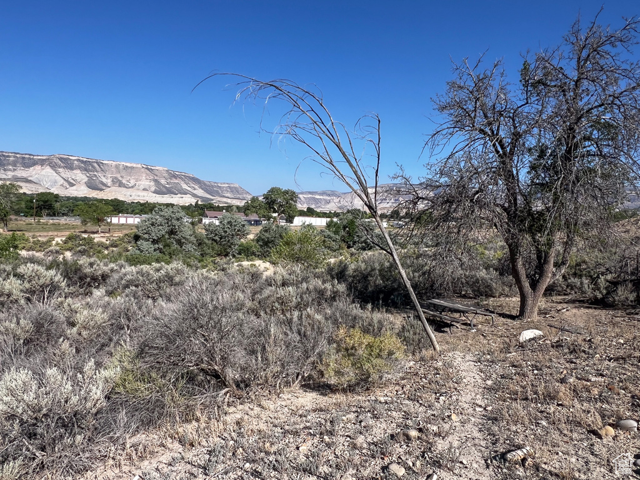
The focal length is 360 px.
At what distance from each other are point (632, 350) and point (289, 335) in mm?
4495

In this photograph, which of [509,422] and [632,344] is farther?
[632,344]

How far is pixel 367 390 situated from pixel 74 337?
461cm

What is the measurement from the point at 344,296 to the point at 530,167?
172 inches

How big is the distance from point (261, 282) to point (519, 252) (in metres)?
6.23

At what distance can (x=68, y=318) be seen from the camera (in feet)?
20.9

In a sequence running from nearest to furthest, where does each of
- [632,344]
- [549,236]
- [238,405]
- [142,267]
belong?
1. [238,405]
2. [632,344]
3. [549,236]
4. [142,267]

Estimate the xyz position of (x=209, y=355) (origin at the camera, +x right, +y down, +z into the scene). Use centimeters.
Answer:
(-125, 131, 409)

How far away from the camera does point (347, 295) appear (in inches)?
340

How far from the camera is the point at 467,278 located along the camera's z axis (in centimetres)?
918

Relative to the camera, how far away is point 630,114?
525cm

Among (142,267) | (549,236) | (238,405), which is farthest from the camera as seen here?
(142,267)

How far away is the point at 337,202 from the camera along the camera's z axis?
5094 mm

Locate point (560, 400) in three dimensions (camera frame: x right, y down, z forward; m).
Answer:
(2.31, 1.54, 3.48)

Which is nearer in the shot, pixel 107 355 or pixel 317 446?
pixel 317 446

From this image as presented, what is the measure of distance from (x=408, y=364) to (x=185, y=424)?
2.85m

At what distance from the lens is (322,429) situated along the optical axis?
3.32m

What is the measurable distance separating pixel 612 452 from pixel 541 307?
5.40 metres

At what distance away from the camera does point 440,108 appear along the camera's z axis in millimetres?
6383

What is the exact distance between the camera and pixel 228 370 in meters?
4.10

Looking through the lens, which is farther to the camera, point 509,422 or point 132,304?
point 132,304

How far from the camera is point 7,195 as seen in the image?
34625mm

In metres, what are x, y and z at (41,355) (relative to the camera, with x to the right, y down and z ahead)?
(-3.62, 1.51, 4.70)
